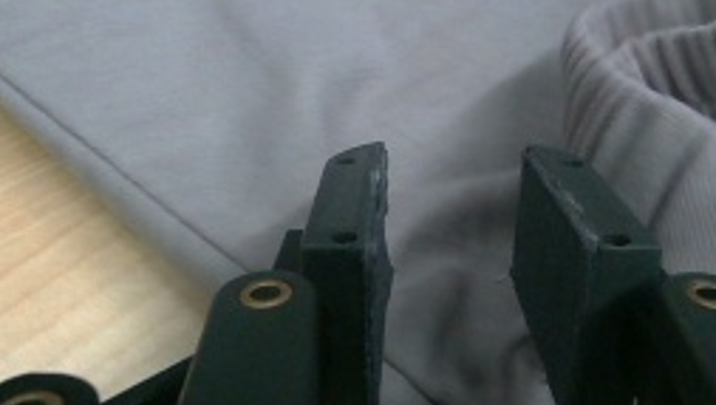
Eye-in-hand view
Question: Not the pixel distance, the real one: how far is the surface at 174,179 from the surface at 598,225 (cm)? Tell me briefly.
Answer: Looks like 11.1 cm.

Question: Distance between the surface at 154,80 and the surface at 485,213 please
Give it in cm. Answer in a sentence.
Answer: I get 9.8 cm.

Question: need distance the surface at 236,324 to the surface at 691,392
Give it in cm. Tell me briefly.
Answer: approx 4.7 cm

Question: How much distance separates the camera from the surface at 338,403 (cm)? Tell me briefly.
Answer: Close to 8.1 cm.

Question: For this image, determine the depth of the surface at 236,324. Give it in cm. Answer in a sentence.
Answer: I'd estimate 6.7 cm.

